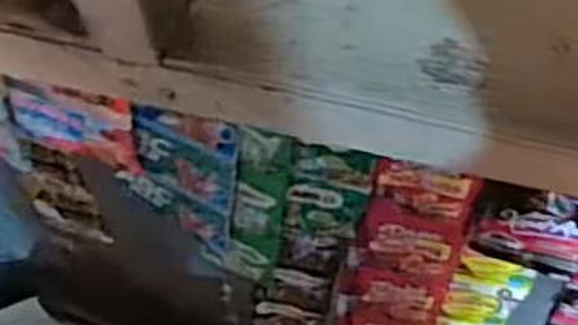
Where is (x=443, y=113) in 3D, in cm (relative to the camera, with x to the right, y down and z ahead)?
(7.3, -2.3, 44.7)

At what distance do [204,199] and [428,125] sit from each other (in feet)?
1.35

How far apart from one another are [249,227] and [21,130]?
0.21 m

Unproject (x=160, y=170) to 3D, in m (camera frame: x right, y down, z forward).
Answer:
(-0.107, 0.007, 0.810)

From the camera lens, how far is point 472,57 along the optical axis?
0.45 meters

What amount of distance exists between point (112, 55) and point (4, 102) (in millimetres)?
375

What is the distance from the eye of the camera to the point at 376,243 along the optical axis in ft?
2.81

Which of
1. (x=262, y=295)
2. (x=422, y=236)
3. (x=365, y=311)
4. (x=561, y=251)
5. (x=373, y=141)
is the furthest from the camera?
(x=262, y=295)

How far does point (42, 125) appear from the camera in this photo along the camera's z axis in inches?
32.01

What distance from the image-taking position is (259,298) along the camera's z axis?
3.764 ft

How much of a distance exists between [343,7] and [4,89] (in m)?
0.41

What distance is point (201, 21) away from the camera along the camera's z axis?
18.66 inches

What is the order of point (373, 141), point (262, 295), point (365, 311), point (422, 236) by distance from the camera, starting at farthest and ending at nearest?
point (262, 295) → point (365, 311) → point (422, 236) → point (373, 141)

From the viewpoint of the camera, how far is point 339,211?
831 mm

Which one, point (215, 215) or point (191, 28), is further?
point (215, 215)

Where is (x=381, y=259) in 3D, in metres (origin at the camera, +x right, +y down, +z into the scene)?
(0.085, 0.089, 0.875)

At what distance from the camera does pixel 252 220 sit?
0.85 meters

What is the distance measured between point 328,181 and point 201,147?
0.10 m

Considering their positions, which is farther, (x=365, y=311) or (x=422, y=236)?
(x=365, y=311)

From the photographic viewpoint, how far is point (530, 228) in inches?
28.60

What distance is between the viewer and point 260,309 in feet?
3.79

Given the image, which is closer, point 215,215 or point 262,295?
point 215,215

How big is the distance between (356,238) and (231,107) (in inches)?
16.48
